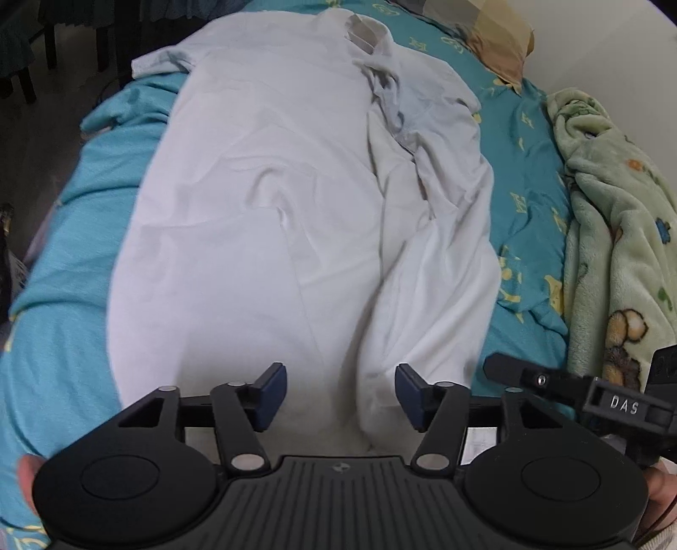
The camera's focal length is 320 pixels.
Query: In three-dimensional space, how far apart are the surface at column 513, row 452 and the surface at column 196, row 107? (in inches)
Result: 12.2 inches
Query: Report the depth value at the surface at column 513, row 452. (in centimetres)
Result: 5.6 centimetres
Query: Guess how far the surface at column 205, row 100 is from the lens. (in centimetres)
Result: 22.9 centimetres
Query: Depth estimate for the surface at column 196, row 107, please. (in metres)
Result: 0.223 metres
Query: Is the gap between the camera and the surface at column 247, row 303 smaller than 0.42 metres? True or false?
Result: true
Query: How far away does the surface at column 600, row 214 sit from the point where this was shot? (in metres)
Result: 0.418 metres
